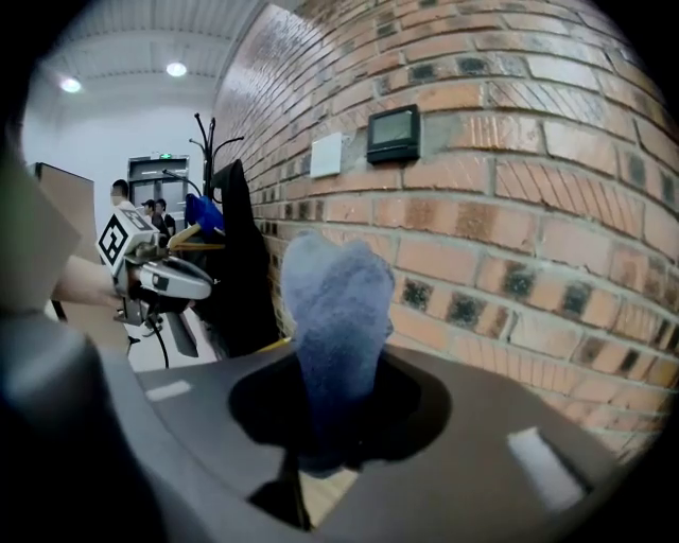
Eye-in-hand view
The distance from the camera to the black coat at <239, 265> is five hundred forty-eight millimetres.
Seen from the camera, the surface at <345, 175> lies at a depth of two hundred eighty-six millimetres.
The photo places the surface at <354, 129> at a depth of two hundred fifty-one millimetres.
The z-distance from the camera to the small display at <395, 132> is one hundred ninety-eight millimetres.
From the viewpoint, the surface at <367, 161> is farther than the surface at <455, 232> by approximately sixty-three millimetres.
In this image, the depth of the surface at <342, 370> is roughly sixty-nine millimetres.
